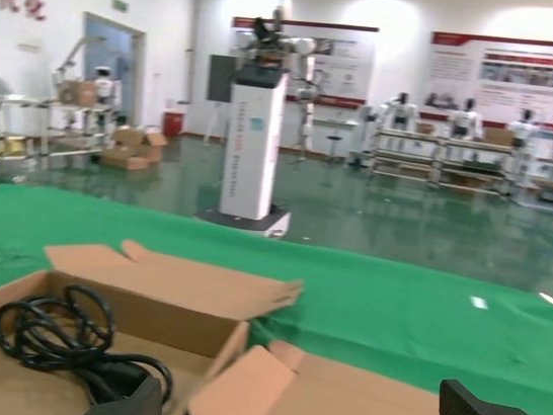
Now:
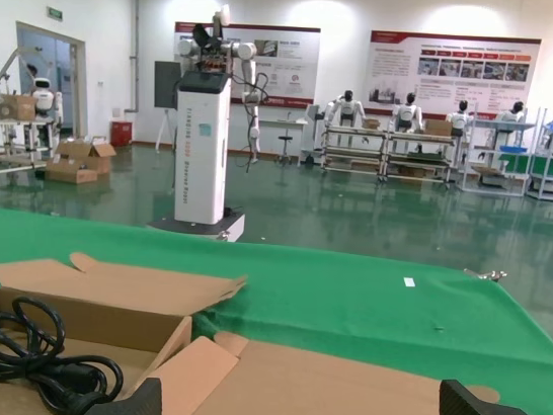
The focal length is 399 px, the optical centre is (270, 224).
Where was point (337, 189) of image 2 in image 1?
[384, 194]
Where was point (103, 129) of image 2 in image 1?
[157, 118]
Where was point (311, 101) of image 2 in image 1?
[363, 102]
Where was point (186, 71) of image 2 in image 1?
[243, 65]
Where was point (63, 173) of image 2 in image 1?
[116, 159]
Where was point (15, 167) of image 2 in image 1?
[73, 150]
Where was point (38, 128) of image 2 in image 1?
[97, 114]
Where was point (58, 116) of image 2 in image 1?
[115, 104]
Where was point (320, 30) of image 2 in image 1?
[378, 30]
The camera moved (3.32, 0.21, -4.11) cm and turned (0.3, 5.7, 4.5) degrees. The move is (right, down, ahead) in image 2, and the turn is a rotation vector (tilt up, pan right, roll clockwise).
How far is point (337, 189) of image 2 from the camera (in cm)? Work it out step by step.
Same point in image 1: (384, 194)
Lens distortion: small
Without the rotation = (384, 194) rotated by (-0.3, -5.7, -4.5) degrees = (340, 190)
Disparity in x = 340 − 337 = 3 px, too small to triangulate
Depth by eye ≈ 528.5 cm
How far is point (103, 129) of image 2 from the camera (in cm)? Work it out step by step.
Same point in image 1: (157, 118)
Lens distortion: small
Without the rotation = (157, 118) rotated by (-0.3, -5.7, -4.5) degrees = (105, 128)
Disparity in x = 105 − 103 = 2 px, too small to triangulate
Depth by eye ≈ 666.9 cm
